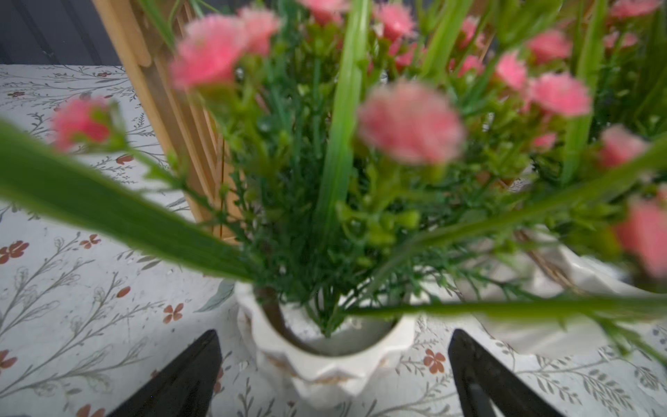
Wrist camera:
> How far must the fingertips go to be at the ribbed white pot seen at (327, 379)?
1.6 cm.
